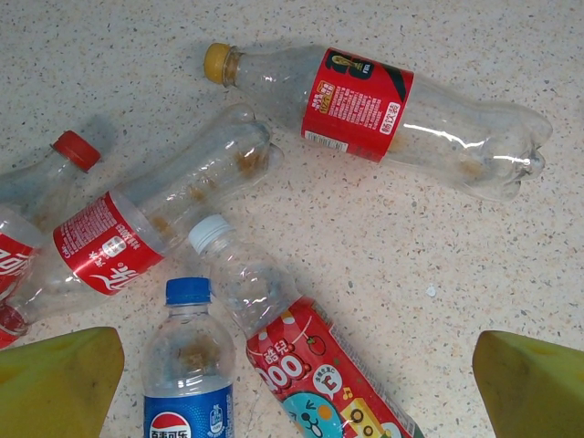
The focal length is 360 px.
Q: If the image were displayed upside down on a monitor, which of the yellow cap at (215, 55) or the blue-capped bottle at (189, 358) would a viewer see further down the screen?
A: The yellow cap
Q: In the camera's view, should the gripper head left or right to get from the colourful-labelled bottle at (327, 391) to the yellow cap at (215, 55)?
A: Left
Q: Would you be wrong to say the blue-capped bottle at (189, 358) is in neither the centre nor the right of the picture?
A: No
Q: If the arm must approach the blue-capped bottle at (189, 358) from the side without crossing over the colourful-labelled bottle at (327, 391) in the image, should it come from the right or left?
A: Left
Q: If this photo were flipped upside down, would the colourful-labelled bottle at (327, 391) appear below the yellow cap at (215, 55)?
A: No
